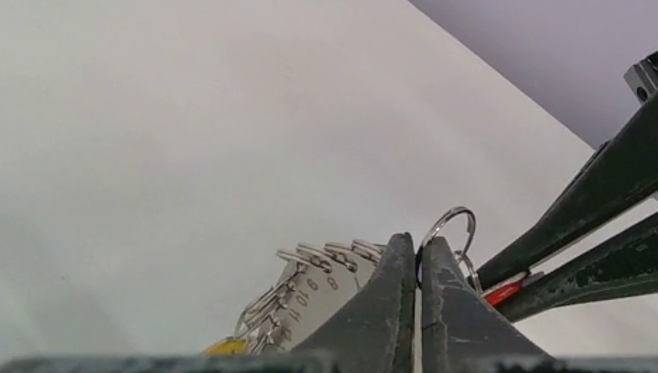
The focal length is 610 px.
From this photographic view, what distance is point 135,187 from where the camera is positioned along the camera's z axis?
1.286 ft

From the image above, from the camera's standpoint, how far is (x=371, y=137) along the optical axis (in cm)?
52.5

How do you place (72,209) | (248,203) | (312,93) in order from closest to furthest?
(72,209) < (248,203) < (312,93)

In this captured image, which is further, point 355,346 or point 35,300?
point 35,300

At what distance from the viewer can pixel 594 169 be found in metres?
0.14

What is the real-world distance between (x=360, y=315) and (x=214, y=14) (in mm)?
524

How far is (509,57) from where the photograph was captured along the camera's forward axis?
30.34 inches

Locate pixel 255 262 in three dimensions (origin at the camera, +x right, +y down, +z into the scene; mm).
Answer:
(-43, 46, 380)

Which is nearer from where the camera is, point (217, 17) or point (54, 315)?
point (54, 315)

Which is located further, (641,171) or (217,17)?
(217,17)

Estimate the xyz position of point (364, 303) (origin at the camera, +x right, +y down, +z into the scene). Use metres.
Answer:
(0.006, 0.019, 0.101)

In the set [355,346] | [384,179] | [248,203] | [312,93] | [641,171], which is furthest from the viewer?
[312,93]

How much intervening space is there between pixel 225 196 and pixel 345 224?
8.3cm

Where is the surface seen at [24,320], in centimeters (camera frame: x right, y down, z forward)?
(-13.9, 6.2, 30.9)

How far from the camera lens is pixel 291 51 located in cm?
58.1

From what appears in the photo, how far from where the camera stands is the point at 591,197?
0.14 metres

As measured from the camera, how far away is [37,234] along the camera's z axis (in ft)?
1.13

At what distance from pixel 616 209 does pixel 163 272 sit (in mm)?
270

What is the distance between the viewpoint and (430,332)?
88 mm

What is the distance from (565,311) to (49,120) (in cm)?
38.1

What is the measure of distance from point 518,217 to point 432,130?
0.12 m

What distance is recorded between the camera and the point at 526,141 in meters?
0.63

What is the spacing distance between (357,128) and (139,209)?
0.21 meters
